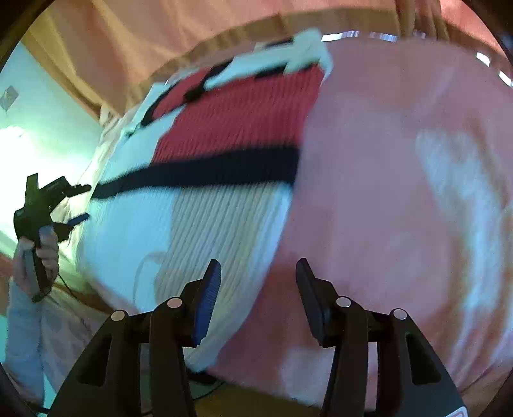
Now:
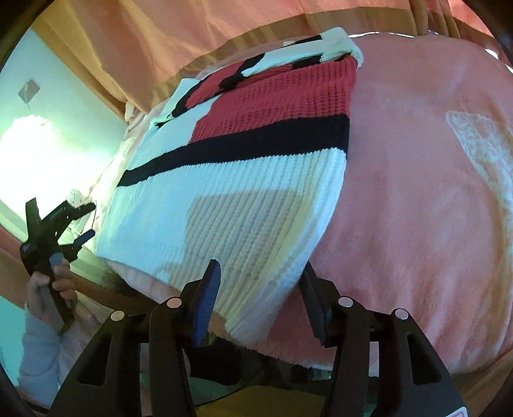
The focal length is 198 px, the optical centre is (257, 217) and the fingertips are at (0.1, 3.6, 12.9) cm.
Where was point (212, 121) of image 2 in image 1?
[172, 140]
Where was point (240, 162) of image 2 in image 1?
[191, 191]
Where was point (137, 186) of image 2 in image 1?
[107, 202]
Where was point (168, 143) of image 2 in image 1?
[134, 159]
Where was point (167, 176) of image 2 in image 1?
[132, 197]
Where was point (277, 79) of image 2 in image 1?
[238, 93]
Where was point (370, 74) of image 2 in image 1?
[336, 86]
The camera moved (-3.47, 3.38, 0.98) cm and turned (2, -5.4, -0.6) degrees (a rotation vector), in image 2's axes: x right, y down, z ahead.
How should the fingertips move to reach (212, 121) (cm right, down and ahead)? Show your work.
Same point in image 1: (172, 140)
Lens distortion: large, but it has little effect on this depth
Without the rotation = (172, 140) rotated by (-2, 5.4, 0.6) degrees = (195, 150)
Disparity in y = 150 - 121 = 29 px
Pixels from centre = 150 - 217 = -67 px
Depth = (focal length · move down - pixels from centre · move ahead) / disparity = (198 · 3.38 - (-67) · 0.98) / 29 = (669.24 - (-65.66)) / 29 = 734.9 / 29 = 25.3 cm
Right of the camera ≈ -6.5 cm
Down from the camera ≈ -13.8 cm
Offset = (right, down, depth) - fingertips = (-6.5, -13.8, 25.3) - (0.1, 3.6, 12.9) = (-6.6, -17.4, 12.4) cm
If I closed now, would that point be between the fingertips? no
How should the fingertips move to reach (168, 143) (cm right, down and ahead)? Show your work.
Same point in image 1: (134, 159)
Lens distortion: large, but it has little effect on this depth
Without the rotation = (134, 159) rotated by (-2, 5.4, 0.6) degrees = (160, 168)
Disparity in y = 168 - 143 = 25 px
Pixels from centre = 168 - 217 = -49 px
Depth = (focal length · move down - pixels from centre · move ahead) / disparity = (198 · 3.38 - (-49) · 0.98) / 25 = (669.24 - (-48.02)) / 25 = 717.26 / 25 = 28.7 cm
Right of the camera ≈ -14.7 cm
Down from the camera ≈ -12.4 cm
Offset = (right, down, depth) - fingertips = (-14.7, -12.4, 28.7) - (0.1, 3.6, 12.9) = (-14.8, -16.0, 15.8) cm
If I closed now, would that point be between the fingertips? no
